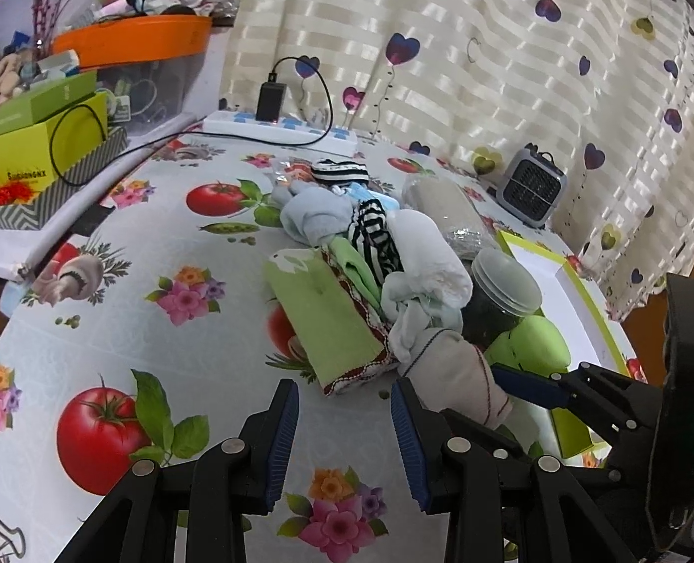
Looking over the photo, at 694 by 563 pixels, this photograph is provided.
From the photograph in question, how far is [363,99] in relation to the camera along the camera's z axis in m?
0.524

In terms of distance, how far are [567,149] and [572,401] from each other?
2.268 feet

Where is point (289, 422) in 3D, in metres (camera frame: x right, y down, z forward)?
(-0.020, 0.049, 0.098)

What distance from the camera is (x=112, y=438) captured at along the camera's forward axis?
11.8cm

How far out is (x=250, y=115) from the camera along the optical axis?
18.15 inches

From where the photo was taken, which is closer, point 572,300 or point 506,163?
point 572,300

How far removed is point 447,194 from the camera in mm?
299

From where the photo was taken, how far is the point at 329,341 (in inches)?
6.93

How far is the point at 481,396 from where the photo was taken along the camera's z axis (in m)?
0.158

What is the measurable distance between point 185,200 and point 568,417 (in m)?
0.418

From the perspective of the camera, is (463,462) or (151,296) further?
(151,296)

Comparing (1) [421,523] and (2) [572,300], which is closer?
(1) [421,523]

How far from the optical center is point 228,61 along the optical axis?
1.479ft

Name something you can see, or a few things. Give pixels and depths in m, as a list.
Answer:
- folded green cloth (329, 318): 0.185 m
- striped sock (373, 233): 0.247 m
- power strip (279, 126): 0.439 m

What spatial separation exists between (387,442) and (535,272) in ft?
1.129

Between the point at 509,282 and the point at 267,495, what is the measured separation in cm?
22.9

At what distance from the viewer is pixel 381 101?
0.521 m

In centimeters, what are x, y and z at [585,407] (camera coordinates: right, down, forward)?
(14.2, 7.0, 12.9)
